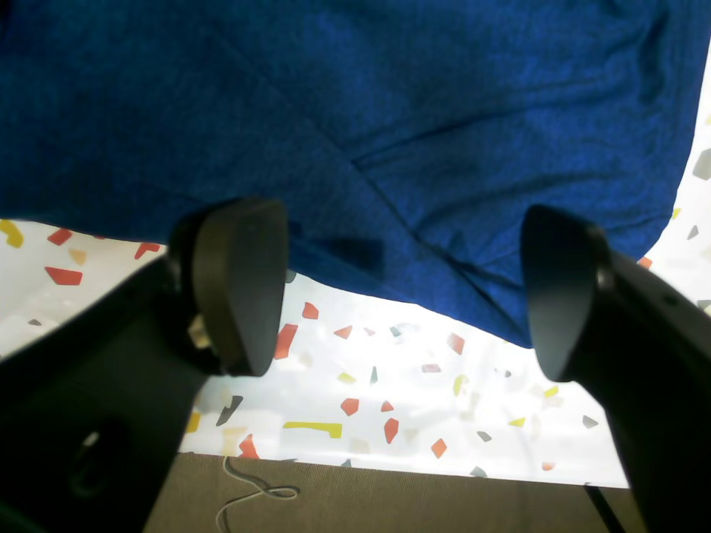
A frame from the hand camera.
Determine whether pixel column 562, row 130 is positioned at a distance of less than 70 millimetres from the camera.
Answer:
Nope
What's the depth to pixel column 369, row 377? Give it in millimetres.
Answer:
212 millimetres
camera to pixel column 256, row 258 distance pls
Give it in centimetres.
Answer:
8.7 centimetres
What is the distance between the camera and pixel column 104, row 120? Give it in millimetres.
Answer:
170 millimetres
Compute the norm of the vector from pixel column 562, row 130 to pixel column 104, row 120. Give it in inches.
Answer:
7.5 inches
